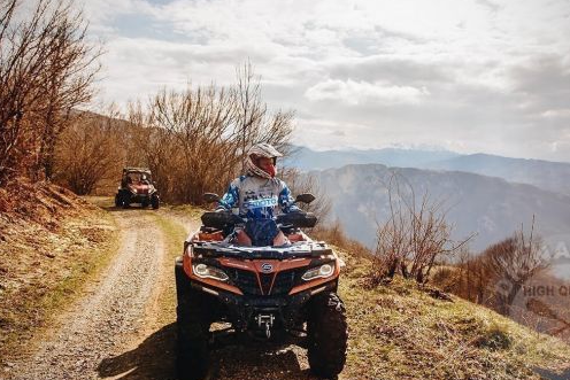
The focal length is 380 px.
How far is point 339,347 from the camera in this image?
4.27 meters

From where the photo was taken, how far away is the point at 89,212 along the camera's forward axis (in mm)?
17271

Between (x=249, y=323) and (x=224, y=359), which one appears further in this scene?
(x=224, y=359)

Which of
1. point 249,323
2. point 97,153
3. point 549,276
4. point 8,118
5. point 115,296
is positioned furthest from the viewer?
point 549,276

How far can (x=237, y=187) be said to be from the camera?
5268mm

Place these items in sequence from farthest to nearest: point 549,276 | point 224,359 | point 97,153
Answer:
point 549,276 > point 97,153 > point 224,359

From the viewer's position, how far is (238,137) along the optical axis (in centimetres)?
2566

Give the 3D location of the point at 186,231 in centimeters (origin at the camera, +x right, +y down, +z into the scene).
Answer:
(-395, 168, 1585)

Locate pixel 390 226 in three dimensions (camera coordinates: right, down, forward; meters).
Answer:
(2.71, 0.95, 9.71)

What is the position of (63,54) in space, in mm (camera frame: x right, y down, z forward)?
(-7049, -4342, 12688)

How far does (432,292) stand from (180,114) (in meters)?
22.5

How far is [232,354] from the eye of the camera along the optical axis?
5.03 meters

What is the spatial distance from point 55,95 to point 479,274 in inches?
1435

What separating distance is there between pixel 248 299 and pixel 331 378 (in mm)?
1461

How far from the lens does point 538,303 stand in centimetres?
2587

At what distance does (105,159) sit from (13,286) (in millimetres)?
21511

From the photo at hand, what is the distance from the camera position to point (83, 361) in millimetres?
5063

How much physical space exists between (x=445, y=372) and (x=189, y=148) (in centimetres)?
2376

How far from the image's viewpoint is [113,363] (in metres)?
5.02

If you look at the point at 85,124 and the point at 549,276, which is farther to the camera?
the point at 549,276

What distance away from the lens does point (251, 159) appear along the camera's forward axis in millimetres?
5185

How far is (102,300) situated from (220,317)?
4063 mm
